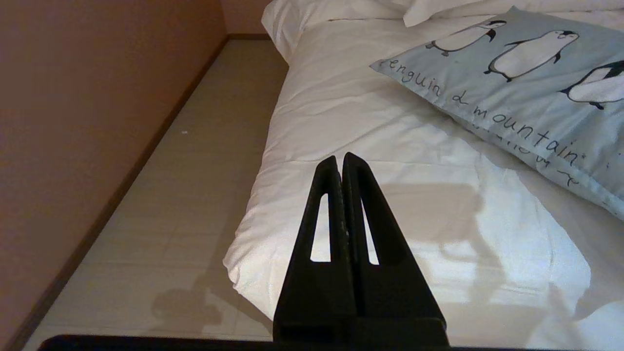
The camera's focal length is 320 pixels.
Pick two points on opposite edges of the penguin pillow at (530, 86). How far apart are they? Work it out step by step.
Actual span ≈ 23.5 cm
Endpoints: (496, 144), (571, 20)
Span in pixels = √((571 − 496)² + (144 − 20)²) = 145 px
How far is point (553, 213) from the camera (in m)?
0.43
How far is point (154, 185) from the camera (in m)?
1.32
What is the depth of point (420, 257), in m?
0.41
